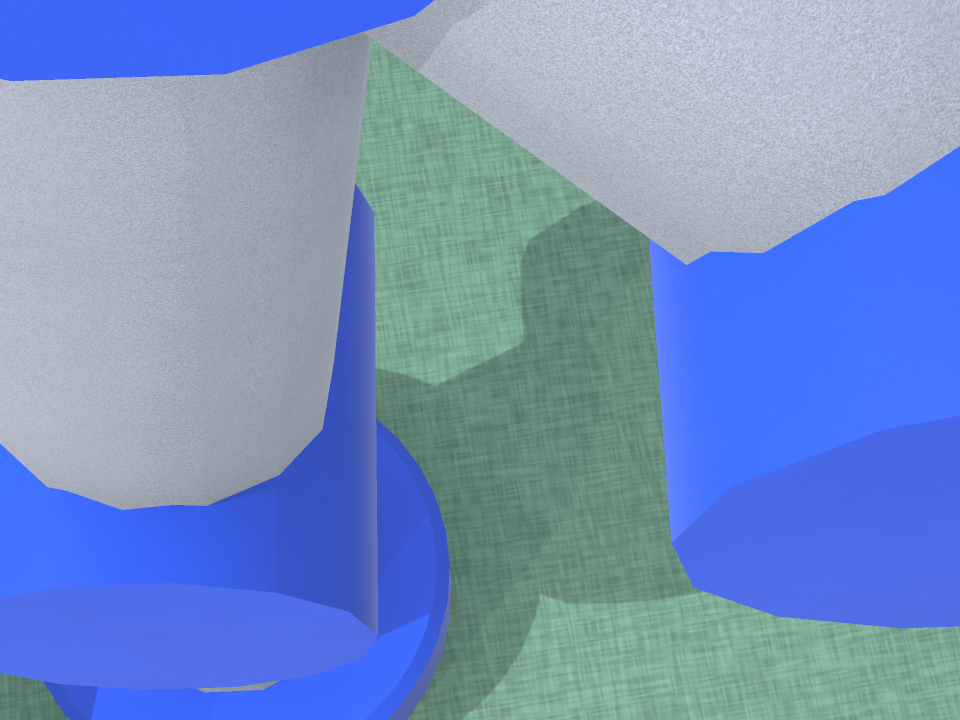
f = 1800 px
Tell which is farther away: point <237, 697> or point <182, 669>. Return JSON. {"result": "point <237, 697>"}
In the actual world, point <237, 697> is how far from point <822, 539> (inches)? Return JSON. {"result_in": 13.4}
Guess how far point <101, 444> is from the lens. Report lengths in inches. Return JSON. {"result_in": 13.4}
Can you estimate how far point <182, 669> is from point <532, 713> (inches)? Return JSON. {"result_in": 6.5}
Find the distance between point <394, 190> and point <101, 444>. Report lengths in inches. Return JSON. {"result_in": 12.5}
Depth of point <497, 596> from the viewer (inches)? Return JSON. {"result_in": 23.2}
